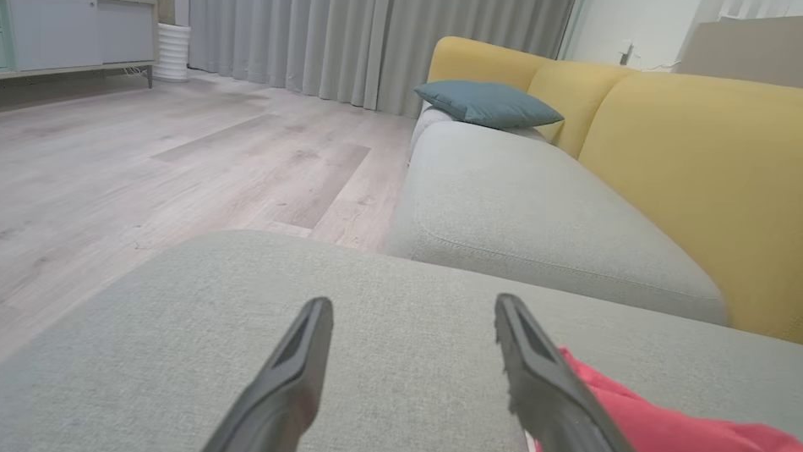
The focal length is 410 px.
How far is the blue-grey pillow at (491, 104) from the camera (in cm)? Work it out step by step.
Physical span ≈ 65.8 cm
Edge pixels: (414, 89), (563, 119)
Apparent span = √((563 - 414)² + (119 - 89)²) = 152 px
Depth = focal length × physical span / apparent span = 410 × 65.8 / 152 = 177.5 cm
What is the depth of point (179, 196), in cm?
131.6
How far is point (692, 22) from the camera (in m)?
1.54
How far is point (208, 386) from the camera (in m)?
0.25
